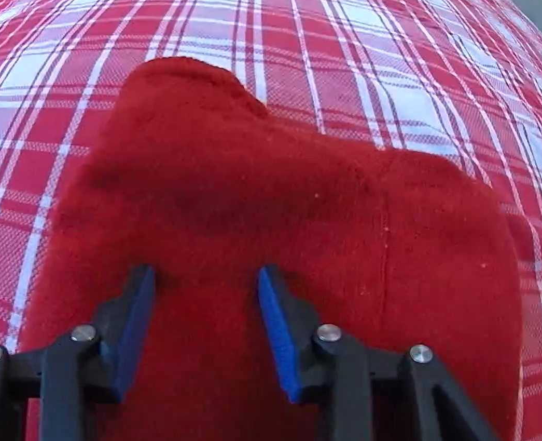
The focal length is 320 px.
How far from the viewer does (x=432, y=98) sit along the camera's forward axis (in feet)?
0.737

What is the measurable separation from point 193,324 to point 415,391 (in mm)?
72

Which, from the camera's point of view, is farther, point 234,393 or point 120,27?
point 120,27

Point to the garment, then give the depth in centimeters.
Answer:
[266, 202], 12.0 centimeters

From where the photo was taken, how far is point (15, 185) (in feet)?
0.490

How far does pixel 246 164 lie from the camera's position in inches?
4.87

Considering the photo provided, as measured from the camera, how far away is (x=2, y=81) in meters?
0.186

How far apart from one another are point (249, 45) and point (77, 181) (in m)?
0.179

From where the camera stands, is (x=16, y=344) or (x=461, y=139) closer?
(x=16, y=344)

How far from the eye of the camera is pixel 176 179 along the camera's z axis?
11.7 centimetres

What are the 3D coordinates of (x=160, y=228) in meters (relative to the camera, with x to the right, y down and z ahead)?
(-0.041, 0.003, 0.113)

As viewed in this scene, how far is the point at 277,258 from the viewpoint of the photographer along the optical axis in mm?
115

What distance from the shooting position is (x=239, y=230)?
4.60 inches

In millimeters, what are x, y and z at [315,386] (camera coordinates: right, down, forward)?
(12, 40, 69)

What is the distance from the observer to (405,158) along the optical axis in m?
0.143

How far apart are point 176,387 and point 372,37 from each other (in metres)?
0.318

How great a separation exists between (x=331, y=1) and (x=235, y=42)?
0.164m

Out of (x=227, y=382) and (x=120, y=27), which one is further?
(x=120, y=27)
